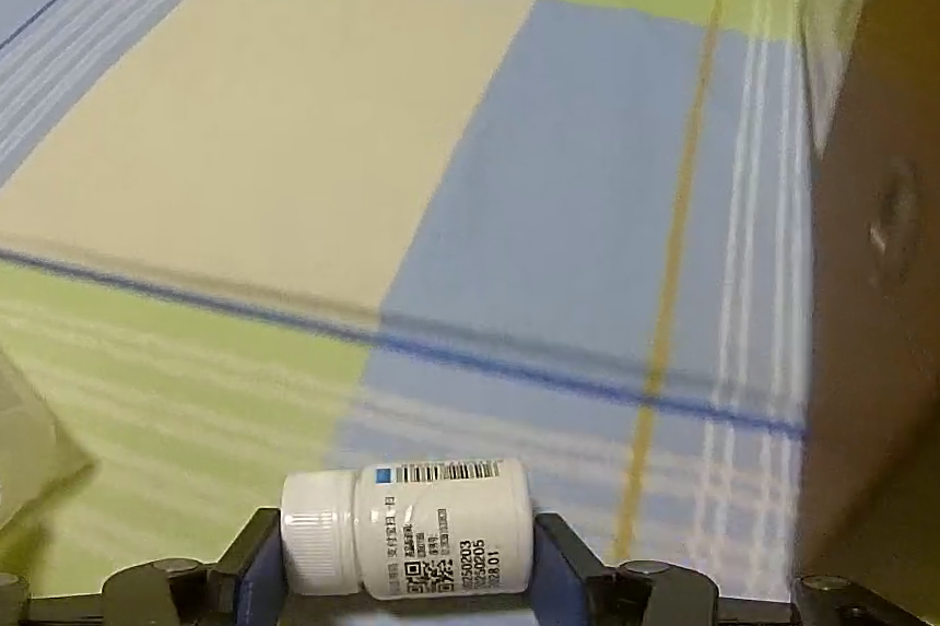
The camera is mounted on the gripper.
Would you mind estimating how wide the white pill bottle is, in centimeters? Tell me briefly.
Probably around 2.4 centimetres.
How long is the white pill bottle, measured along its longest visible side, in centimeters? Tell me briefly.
4.2 centimetres end to end.
